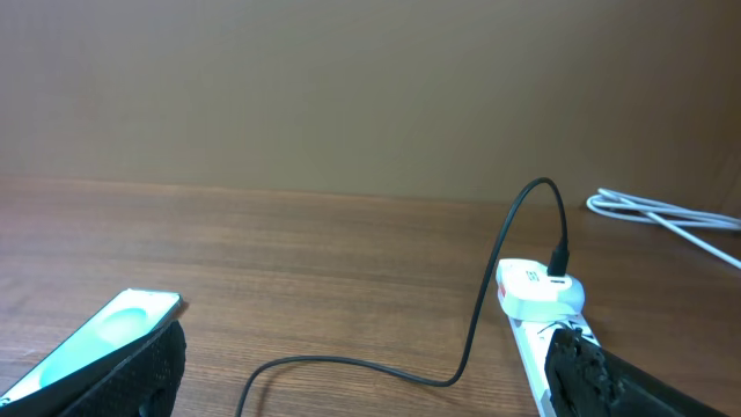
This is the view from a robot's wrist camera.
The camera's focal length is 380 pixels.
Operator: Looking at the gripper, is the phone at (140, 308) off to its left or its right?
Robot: left
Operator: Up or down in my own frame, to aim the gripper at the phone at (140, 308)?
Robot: down
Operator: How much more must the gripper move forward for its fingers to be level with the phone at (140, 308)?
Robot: 0.217 m
